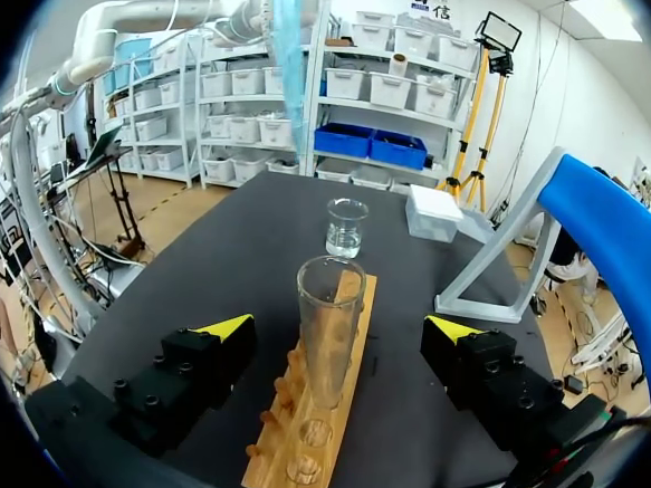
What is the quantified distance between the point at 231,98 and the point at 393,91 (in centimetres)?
134.7

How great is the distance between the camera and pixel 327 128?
1.87 metres

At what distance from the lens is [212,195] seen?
2.15 metres

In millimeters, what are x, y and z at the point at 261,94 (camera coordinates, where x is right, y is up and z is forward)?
(-545, 1218, 1606)

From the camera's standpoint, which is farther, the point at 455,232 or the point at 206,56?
the point at 206,56

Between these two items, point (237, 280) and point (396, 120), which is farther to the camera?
point (396, 120)

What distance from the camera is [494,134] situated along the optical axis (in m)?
1.64

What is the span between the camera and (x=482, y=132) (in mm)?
1660

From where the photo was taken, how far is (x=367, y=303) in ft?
0.70

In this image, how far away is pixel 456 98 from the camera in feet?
5.00

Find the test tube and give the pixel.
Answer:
[328,322]

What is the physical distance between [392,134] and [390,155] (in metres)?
0.55

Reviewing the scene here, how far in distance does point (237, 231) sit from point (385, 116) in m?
2.02

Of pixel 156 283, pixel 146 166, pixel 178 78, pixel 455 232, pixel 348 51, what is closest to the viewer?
pixel 156 283

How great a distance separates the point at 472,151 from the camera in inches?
70.73

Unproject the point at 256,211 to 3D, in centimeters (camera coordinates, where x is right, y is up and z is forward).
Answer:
(-15.2, 7.0, 49.7)

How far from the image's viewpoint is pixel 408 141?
189.8 centimetres

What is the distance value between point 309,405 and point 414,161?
1720mm
